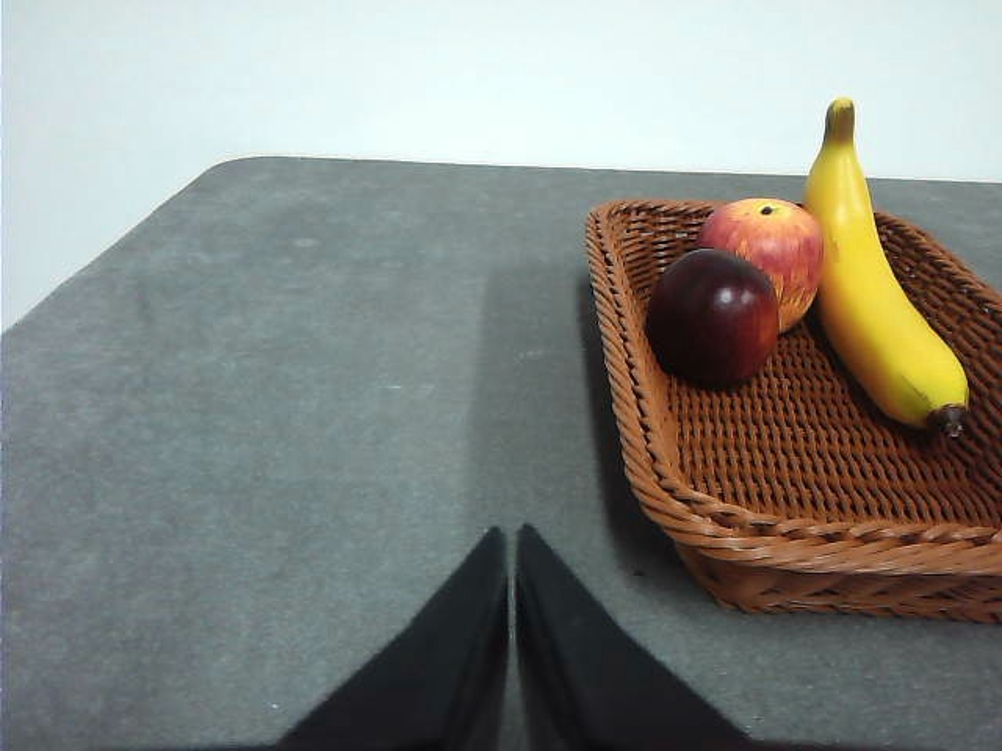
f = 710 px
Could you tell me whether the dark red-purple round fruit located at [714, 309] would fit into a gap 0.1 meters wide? Yes.
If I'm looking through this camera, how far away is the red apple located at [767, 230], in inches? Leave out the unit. 15
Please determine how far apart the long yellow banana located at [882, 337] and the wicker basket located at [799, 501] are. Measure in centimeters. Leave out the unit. 10
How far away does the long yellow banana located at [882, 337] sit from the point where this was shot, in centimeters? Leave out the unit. 34
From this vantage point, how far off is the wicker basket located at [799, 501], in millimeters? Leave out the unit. 292
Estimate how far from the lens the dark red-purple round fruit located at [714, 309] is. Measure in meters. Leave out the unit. 0.33
